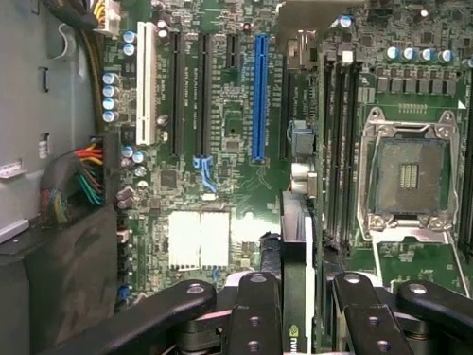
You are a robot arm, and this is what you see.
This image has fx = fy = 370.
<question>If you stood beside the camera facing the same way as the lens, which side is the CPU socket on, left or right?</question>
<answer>right</answer>
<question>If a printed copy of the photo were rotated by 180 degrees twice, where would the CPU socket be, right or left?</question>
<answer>right</answer>
